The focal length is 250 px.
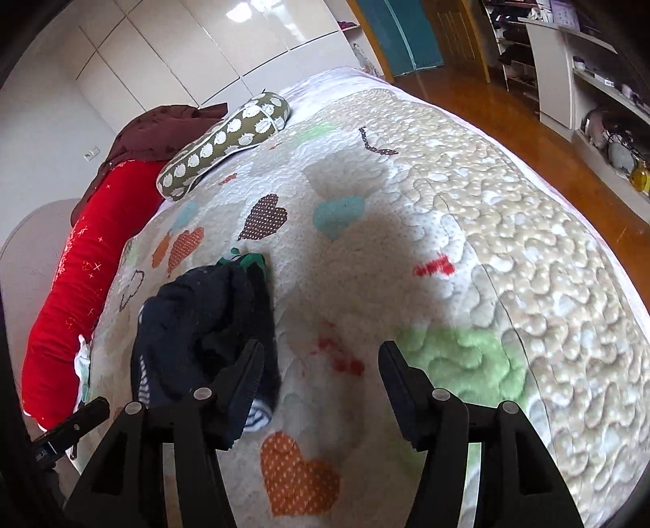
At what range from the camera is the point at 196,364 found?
130mm

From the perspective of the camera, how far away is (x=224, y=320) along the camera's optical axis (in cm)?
14.8

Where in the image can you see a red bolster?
[81,275]

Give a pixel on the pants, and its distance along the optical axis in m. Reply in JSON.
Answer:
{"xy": [202, 325], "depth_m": 0.142}

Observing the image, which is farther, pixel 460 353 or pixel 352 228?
pixel 352 228

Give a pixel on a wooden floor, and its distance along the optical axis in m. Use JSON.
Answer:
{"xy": [487, 97], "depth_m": 1.160}

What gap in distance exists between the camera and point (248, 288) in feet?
0.548

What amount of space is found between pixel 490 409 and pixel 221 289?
0.536ft

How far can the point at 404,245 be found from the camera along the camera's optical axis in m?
0.165

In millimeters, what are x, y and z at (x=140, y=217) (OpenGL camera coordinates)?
(-599, 205, -652)

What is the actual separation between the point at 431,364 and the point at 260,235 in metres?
0.216

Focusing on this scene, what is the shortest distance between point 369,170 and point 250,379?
219 millimetres

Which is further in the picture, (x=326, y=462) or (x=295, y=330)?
(x=295, y=330)

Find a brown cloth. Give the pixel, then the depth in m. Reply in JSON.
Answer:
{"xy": [158, 129], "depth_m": 0.642}

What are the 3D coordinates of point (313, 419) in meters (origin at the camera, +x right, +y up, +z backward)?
(-0.005, -0.084, -0.133)

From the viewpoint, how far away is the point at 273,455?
12.9cm

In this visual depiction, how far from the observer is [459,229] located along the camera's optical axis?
151mm

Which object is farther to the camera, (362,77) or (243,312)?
(362,77)

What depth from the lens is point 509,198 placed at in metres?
0.142

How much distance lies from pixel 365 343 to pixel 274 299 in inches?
3.49

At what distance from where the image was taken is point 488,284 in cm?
12.6
